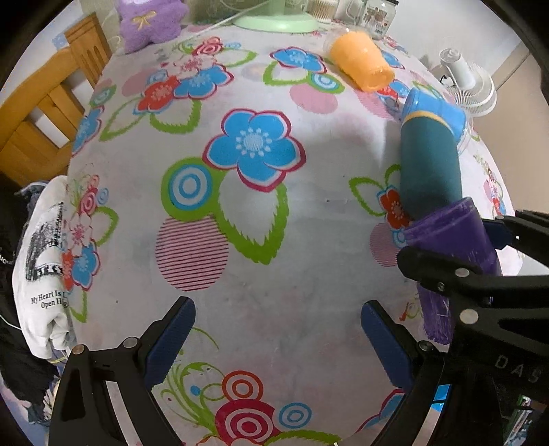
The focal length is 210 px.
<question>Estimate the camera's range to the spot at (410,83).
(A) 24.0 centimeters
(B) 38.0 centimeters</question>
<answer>A</answer>
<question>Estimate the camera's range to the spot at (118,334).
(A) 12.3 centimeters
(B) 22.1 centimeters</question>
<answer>A</answer>
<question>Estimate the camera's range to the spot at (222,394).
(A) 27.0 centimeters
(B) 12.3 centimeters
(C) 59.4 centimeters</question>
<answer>B</answer>
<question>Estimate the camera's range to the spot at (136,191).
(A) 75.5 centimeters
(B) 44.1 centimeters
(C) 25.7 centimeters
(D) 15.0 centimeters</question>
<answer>D</answer>
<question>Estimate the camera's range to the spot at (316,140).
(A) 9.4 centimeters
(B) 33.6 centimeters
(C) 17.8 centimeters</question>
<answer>C</answer>
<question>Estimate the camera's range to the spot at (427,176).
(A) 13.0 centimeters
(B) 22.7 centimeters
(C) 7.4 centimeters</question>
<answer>A</answer>
